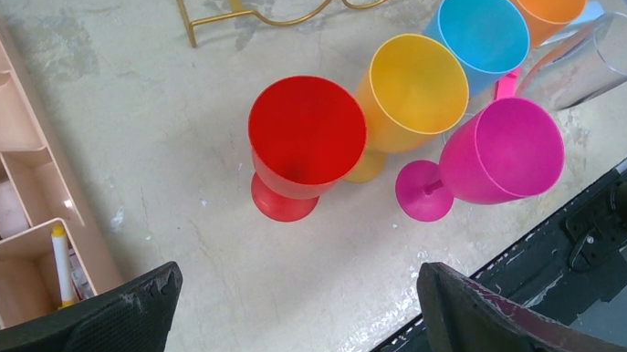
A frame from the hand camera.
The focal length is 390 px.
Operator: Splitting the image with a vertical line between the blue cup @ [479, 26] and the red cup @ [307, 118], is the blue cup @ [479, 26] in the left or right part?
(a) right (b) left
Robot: a
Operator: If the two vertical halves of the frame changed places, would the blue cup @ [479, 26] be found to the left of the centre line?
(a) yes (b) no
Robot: a
